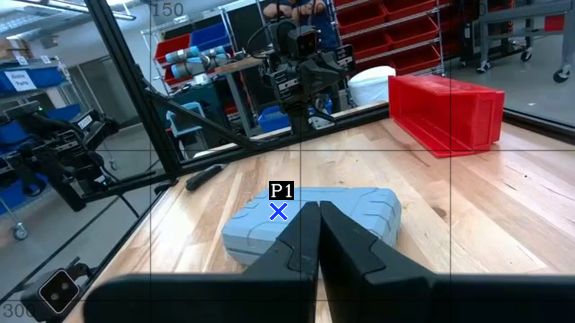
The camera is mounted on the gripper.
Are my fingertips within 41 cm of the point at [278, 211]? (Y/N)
Y.
